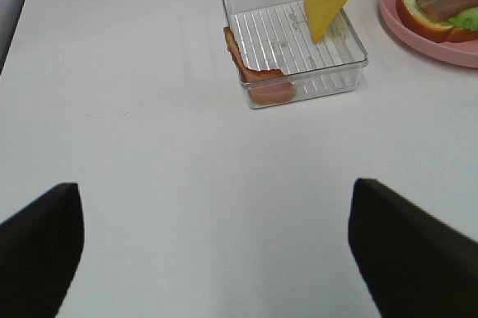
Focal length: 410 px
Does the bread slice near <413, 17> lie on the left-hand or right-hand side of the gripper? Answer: right
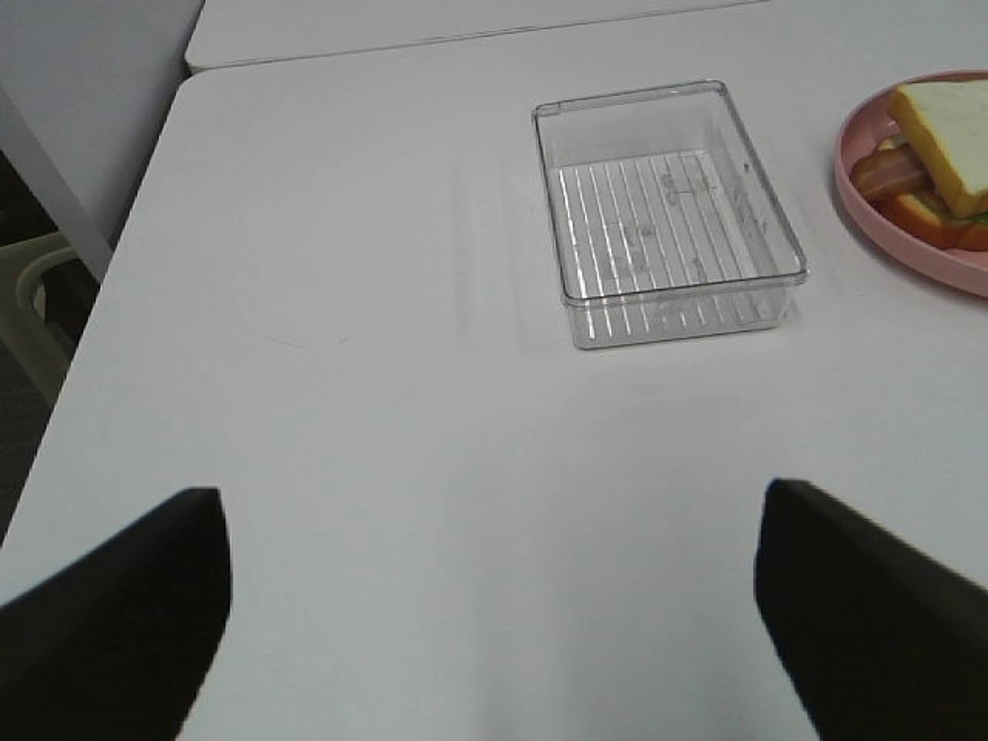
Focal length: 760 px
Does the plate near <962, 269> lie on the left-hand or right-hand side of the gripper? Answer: right
